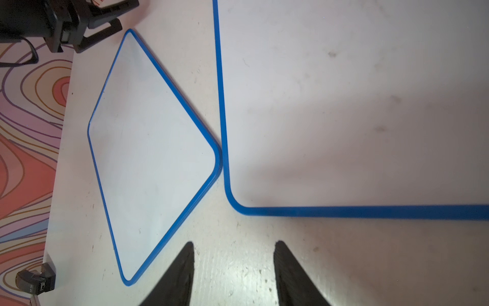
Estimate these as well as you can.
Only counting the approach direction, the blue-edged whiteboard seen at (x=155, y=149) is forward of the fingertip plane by 5.2 inches.
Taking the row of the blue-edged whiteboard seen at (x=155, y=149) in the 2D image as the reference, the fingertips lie below it.
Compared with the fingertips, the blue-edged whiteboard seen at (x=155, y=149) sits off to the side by 4.1 inches to the left.
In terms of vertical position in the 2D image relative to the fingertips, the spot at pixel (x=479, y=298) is further down.
